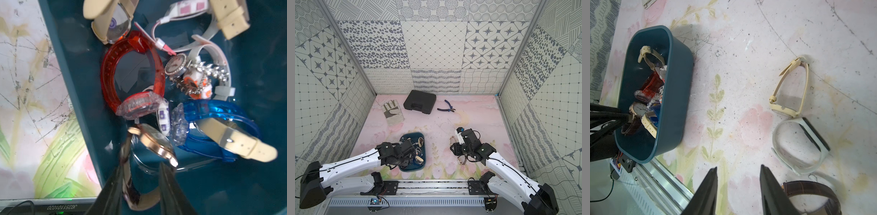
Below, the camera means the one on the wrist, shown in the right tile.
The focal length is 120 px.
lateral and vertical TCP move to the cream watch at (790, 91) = right: 0.077 m; up: 0.021 m
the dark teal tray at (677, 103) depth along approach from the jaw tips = 0.151 m
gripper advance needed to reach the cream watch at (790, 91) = 0.111 m
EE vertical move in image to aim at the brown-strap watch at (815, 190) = down
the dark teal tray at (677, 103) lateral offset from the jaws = left: 0.118 m
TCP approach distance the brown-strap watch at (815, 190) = 0.023 m
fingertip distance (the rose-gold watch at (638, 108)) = 0.297 m
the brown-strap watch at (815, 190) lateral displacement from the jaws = right: 0.088 m
